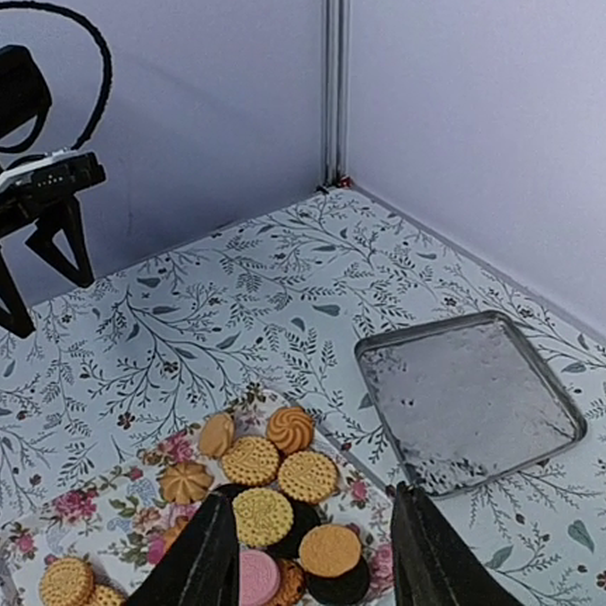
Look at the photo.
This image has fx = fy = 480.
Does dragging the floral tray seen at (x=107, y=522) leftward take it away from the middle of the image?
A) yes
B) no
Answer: A)
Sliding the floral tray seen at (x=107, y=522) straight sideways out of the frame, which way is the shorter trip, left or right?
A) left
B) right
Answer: A)
